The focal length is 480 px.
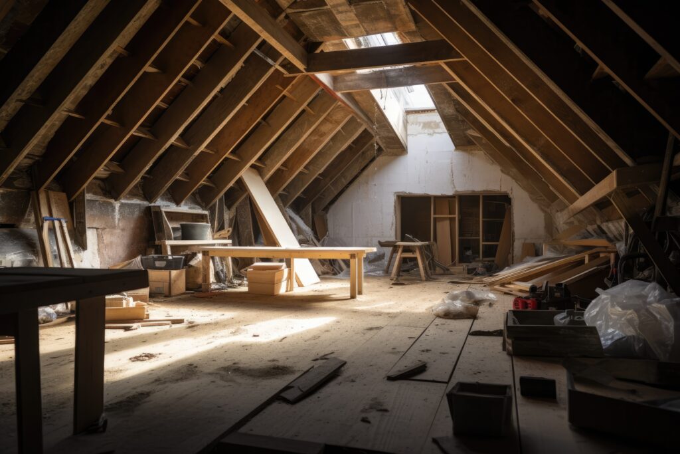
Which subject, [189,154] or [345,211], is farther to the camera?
[345,211]

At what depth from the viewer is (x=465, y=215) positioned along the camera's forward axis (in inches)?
469

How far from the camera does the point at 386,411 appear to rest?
2.09m

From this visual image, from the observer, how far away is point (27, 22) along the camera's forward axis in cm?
394

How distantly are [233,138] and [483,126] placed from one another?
387 cm

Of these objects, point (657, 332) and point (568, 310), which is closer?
point (657, 332)

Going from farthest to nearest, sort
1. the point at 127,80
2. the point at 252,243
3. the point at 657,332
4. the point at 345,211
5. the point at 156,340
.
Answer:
the point at 345,211
the point at 252,243
the point at 127,80
the point at 156,340
the point at 657,332

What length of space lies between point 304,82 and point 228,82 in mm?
1241

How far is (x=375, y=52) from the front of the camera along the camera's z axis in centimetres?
554

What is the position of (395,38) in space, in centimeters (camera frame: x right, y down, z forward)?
(89, -300, 768)

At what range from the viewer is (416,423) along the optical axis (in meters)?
1.95

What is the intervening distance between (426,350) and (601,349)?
1034 mm

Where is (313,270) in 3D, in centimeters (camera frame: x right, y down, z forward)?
(-44, 73, 802)

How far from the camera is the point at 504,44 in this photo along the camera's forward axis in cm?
404

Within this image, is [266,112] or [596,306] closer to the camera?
[596,306]

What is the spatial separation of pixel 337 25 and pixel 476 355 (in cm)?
406

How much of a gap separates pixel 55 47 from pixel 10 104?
2.40ft

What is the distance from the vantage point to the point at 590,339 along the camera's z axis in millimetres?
2730

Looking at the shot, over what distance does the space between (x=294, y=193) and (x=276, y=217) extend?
1.56 metres

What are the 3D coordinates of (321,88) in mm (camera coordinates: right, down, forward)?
(-289, -2112, 7348)

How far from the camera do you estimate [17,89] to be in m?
4.11

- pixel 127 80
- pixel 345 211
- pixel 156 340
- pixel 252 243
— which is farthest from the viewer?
pixel 345 211

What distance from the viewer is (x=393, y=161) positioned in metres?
10.9
